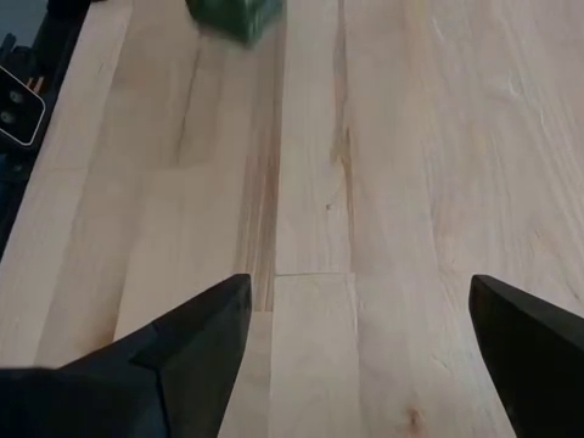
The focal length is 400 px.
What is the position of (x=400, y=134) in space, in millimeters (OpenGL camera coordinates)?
(72, 56, -257)

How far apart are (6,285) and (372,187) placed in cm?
24.0

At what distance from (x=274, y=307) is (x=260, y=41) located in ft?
0.692

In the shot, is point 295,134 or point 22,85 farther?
point 22,85

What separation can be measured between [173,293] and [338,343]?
102 millimetres

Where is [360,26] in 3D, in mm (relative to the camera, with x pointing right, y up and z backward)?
(54, 150, -304)

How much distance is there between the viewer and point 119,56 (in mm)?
336

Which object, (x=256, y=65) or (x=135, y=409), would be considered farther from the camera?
(x=256, y=65)

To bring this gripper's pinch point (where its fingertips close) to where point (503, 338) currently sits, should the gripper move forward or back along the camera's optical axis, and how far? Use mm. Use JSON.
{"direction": "back", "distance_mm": 23}

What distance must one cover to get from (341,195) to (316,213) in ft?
0.063

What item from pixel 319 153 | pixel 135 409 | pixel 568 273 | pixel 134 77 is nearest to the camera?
pixel 135 409

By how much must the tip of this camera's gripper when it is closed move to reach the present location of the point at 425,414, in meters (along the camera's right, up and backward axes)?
(0.046, -0.077, -0.080)

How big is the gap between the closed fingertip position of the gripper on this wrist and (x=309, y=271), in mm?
123

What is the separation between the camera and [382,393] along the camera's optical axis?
0.642 ft

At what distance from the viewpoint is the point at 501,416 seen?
0.181 meters

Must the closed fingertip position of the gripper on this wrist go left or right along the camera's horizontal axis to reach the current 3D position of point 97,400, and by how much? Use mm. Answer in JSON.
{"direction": "left", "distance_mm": 42}

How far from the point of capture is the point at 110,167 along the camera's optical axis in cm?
28.9

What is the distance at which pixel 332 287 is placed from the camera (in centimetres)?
22.3

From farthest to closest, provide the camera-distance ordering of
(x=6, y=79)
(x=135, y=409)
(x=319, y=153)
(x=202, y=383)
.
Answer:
(x=6, y=79) → (x=319, y=153) → (x=202, y=383) → (x=135, y=409)

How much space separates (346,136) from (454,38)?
11.6 centimetres

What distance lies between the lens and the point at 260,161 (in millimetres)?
268

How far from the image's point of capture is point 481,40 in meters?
0.277

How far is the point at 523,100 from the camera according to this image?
0.822ft

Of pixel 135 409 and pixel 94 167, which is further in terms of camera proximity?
pixel 94 167

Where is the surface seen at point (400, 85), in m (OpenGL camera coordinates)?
(0.077, 0.094, -0.273)

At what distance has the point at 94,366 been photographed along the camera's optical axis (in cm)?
6.1

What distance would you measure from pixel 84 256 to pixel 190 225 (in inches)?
2.79
